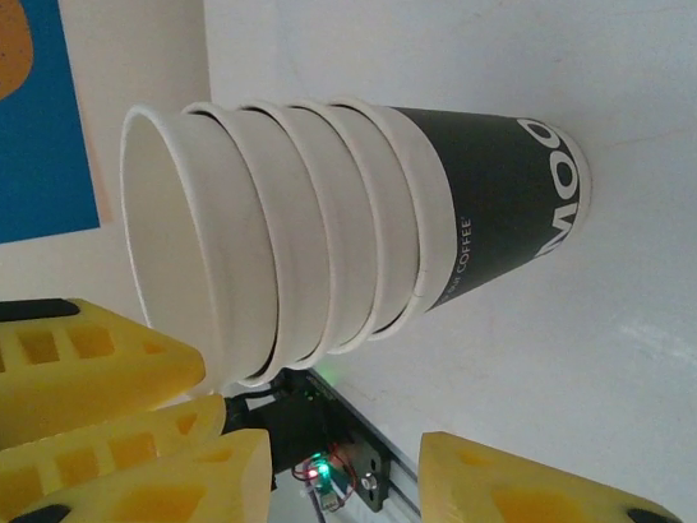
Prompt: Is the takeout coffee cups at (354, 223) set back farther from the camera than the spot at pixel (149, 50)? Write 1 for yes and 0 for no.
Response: 0

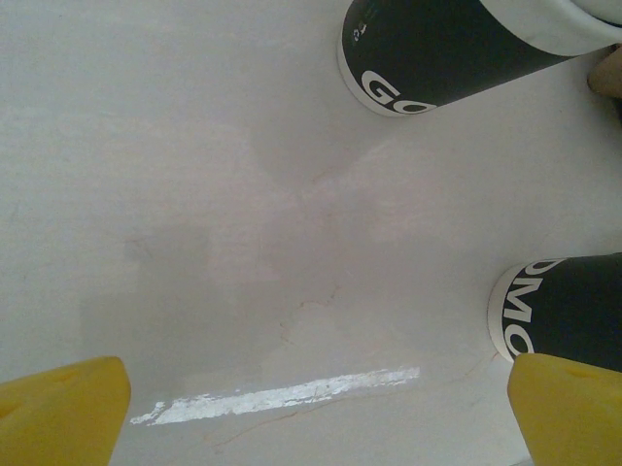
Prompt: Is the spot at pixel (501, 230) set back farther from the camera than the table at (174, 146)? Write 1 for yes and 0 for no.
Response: 1

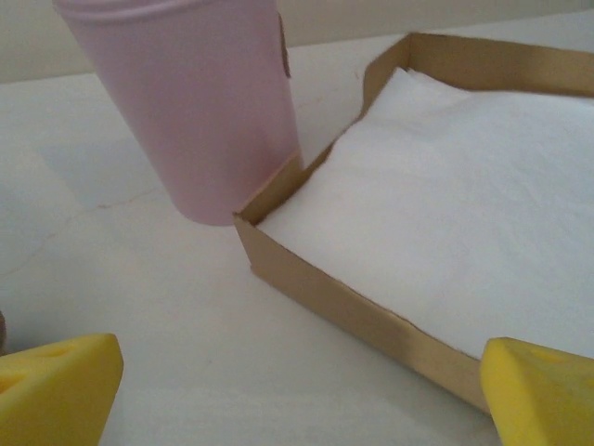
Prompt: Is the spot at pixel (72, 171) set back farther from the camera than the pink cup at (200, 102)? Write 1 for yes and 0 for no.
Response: 1

